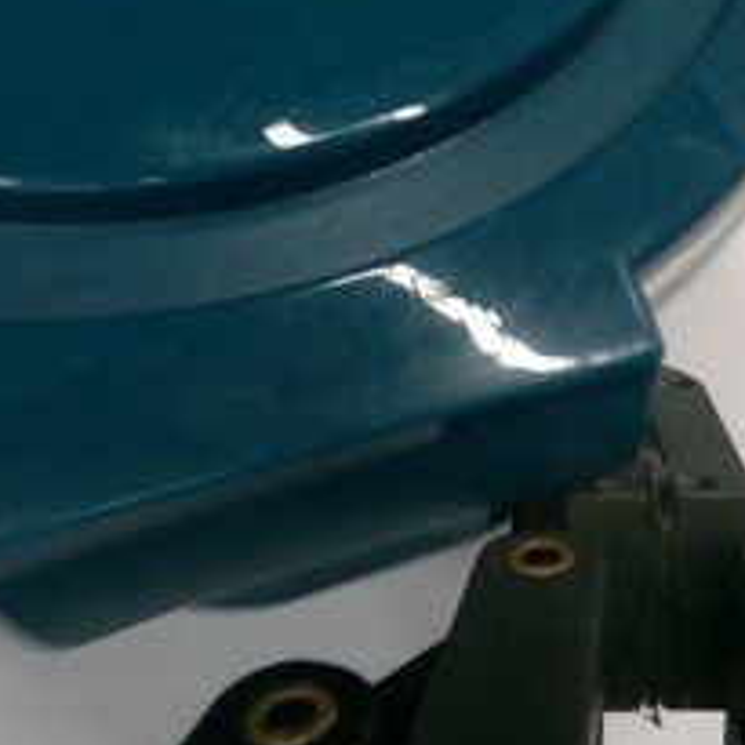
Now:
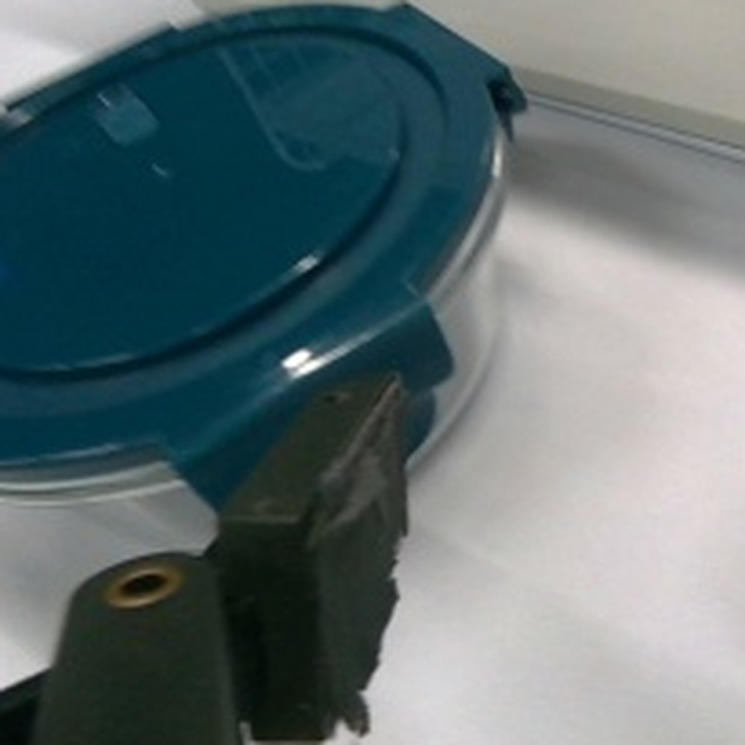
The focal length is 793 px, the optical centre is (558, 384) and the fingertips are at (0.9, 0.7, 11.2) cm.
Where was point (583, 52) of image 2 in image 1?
out of view
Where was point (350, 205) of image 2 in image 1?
[522, 21]
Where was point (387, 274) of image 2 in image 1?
[579, 223]
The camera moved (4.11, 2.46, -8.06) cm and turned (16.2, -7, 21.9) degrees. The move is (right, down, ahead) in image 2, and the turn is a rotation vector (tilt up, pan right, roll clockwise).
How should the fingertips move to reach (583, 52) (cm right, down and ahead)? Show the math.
Same point in image 1: out of view, so can't triangulate
Estimated depth ~ 28.0 cm
Right of the camera = (x - centre x) * depth / focal length = (583 - 558) * 28.0 / 793 = 0.9 cm
Down from the camera = (y - centre y) * depth / focal length = (52 - 384) * 28.0 / 793 = -11.7 cm
From the fingertips = (right, down, depth) - fingertips = (0.9, -11.7, 28.0) - (0.9, 0.7, 11.2) = (0.0, -12.4, 16.8) cm
Between the fingers? no
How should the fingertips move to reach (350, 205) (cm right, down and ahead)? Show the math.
Same point in image 1: (522, 21)
Lens distortion: small
Without the rotation = (522, 21) rotated by (-16.2, 7, -21.9) degrees = (535, 282)
Shift in x = 535 - 350 = 185 px
Pixels from centre = 535 - 558 = -23 px
Depth = (focal length * move right - pixels from centre * move ahead) / shift = (793 * 4.11 - (-23) * (-8.06)) / 185 = (3259.23 - 185.38) / 185 = 3073.85 / 185 = 16.6 cm
Right of the camera = (x - centre x) * depth / focal length = (350 - 558) * 16.6 / 793 = -4.4 cm
Down from the camera = (y - centre y) * depth / focal length = (205 - 384) * 16.6 / 793 = -3.7 cm
From the fingertips = (right, down, depth) - fingertips = (-4.4, -3.7, 16.6) - (0.9, 0.7, 11.2) = (-5.3, -4.4, 5.4) cm
Between the fingers? no
